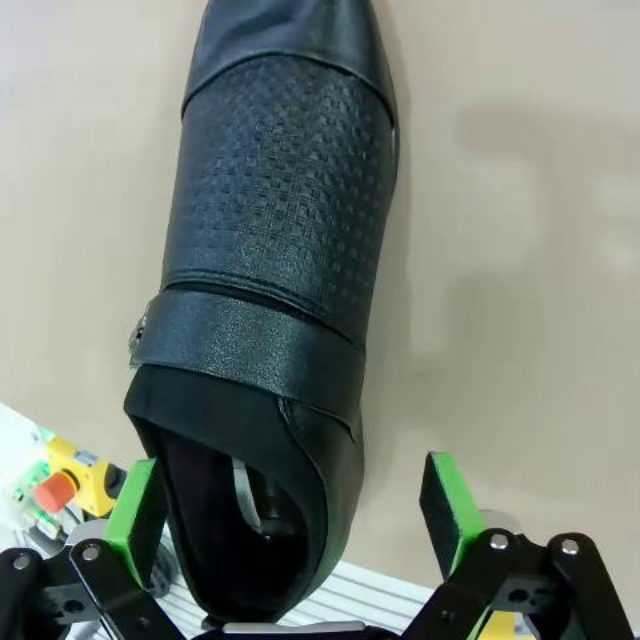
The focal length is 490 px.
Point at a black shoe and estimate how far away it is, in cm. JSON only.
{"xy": [262, 267], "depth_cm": 13.2}
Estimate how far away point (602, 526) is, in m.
0.191
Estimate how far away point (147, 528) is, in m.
0.115
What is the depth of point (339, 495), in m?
0.138
